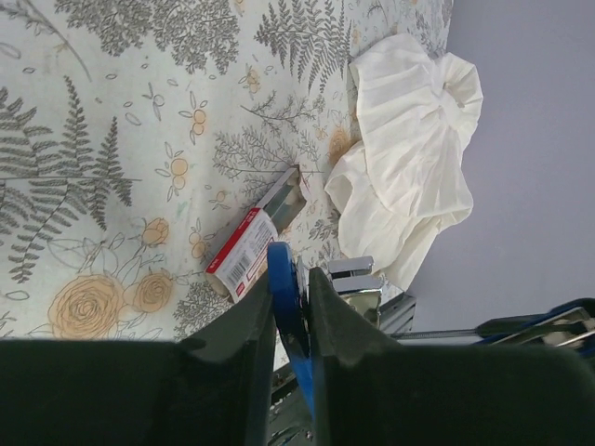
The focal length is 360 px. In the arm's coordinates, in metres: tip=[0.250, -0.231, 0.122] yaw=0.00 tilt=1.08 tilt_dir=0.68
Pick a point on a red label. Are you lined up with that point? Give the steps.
Red label: at (238, 232)
Going straight down, the gripper lands at: (131, 227)
Offset right in the picture ≈ 0.079 m
Offset up in the picture ≈ -0.022 m
Picture right, in the arm's axes = (cos(yaw), sin(yaw)) = (cos(0.00), sin(0.00)) = (1.000, 0.000)
Picture up, in the arm's axes = (-sin(yaw), cos(yaw)) = (0.000, 1.000)
Move = offset right × picture right + offset up × picture up = 0.079 × (1.000, 0.000) + (-0.022) × (0.000, 1.000) = (0.079, -0.022) m
New position = tip + move = (0.250, -0.231) + (0.079, -0.022) = (0.329, -0.253) m
Distance to move = √(0.079² + (-0.022)²) = 0.082 m
Lined up (within 0.02 m)? 0.082 ≥ 0.02, so no
